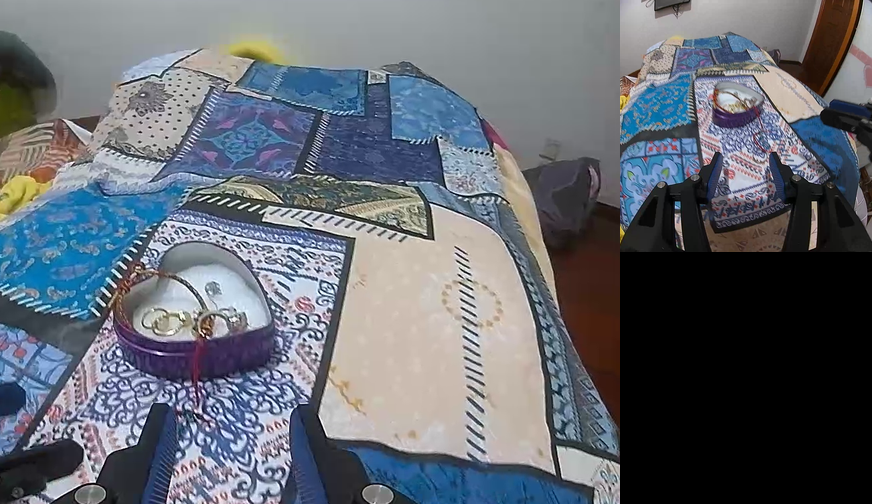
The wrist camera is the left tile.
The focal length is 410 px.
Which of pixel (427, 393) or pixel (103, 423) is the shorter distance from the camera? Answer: pixel (103, 423)
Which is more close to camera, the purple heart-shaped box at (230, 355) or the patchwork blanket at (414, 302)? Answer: purple heart-shaped box
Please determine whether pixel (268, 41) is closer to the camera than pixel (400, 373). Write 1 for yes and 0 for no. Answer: 0
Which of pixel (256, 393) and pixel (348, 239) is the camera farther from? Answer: pixel (348, 239)
